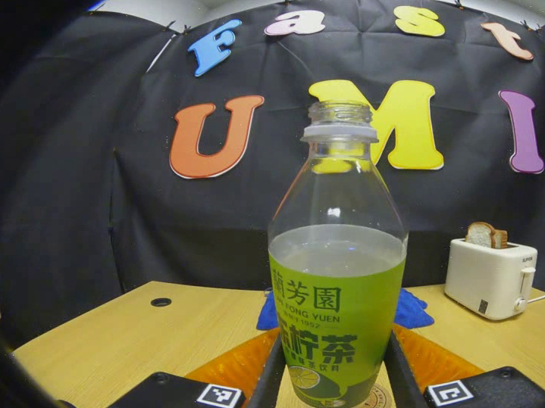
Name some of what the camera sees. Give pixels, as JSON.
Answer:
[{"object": "water bottle", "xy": [336, 285]}]

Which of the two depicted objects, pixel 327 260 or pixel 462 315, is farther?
pixel 462 315

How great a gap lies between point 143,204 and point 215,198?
272 mm

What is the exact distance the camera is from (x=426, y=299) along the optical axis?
0.420 metres

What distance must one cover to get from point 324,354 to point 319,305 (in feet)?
0.110

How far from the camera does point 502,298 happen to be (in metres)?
0.241

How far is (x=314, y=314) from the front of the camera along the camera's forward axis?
0.285 feet

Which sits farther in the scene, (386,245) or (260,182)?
(260,182)

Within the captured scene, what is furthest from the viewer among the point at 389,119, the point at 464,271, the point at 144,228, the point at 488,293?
the point at 144,228

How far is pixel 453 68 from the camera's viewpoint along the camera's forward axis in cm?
48.4

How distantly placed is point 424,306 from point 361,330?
0.444 metres

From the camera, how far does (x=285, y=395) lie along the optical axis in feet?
0.655

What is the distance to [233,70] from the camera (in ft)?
2.291

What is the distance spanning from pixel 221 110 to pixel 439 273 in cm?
81.2

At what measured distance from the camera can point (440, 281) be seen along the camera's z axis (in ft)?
1.602

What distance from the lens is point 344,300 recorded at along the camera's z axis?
0.269 feet

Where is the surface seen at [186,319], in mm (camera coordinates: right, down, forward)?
(-191, 253, 414)

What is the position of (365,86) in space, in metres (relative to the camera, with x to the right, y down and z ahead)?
(0.231, -0.380, 0.557)
